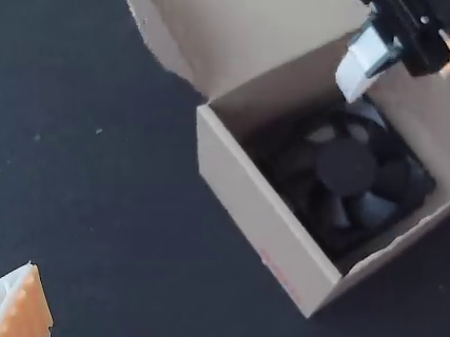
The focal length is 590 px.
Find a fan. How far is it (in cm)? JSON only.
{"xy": [346, 173], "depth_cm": 36.9}
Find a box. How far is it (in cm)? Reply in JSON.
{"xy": [248, 10], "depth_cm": 33.3}
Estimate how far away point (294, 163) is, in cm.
38.5
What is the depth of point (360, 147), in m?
0.377
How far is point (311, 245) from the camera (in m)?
0.284
